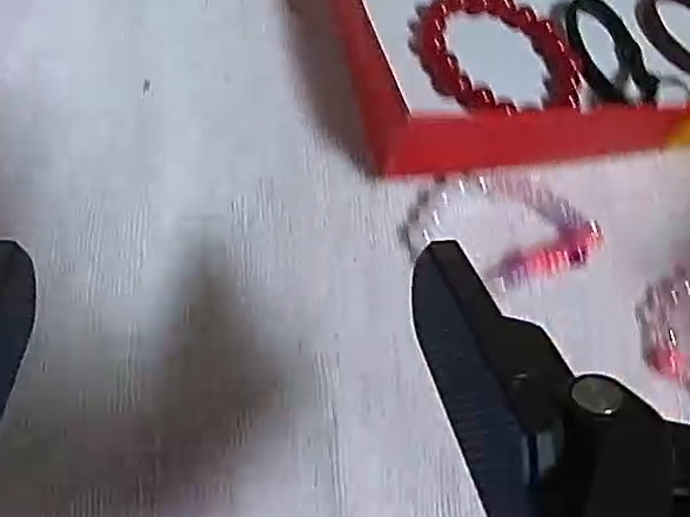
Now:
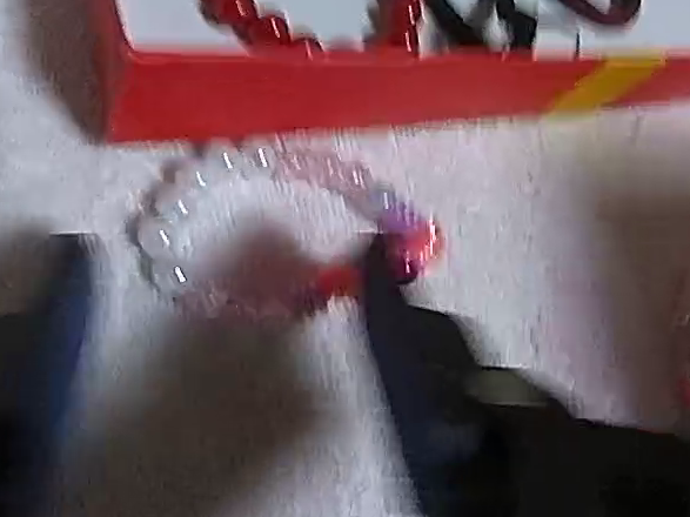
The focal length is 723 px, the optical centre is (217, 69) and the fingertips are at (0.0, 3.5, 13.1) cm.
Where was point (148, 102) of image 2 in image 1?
[406, 150]
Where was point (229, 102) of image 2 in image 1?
[461, 148]
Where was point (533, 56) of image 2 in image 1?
[657, 107]
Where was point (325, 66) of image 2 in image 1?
[521, 121]
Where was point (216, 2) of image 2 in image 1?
[443, 81]
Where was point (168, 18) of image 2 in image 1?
[416, 92]
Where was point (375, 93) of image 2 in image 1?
[554, 137]
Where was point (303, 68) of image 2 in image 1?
[508, 123]
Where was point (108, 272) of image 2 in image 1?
[389, 267]
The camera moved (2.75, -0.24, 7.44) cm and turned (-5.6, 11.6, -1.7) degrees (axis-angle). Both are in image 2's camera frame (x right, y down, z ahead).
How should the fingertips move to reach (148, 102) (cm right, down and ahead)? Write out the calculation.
Match in image 1: (406, 150)
Lens distortion: too large to triangulate
Depth by eye ~ 13.4 cm
Right of the camera = (x - centre x) * depth / focal length = (148 - 217) * 13.4 / 723 = -1.3 cm
Down from the camera = (y - centre y) * depth / focal length = (102 - 69) * 13.4 / 723 = 0.6 cm
From the fingertips = (right, down, depth) - fingertips = (-1.3, 0.6, 13.4) - (0.0, 3.5, 13.1) = (-1.3, -2.9, 0.3) cm
Between the fingers? no
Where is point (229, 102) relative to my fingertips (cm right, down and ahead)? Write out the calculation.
Match in image 1: (461, 148)
Lens distortion: too large to triangulate
Depth by eye ~ 13.9 cm
Right of the camera = (x - centre x) * depth / focal length = (229 - 217) * 13.9 / 723 = 0.2 cm
Down from the camera = (y - centre y) * depth / focal length = (102 - 69) * 13.9 / 723 = 0.6 cm
From the fingertips = (right, down, depth) - fingertips = (0.2, 0.6, 13.9) - (0.0, 3.5, 13.1) = (0.2, -2.9, 0.8) cm
Between the fingers? no
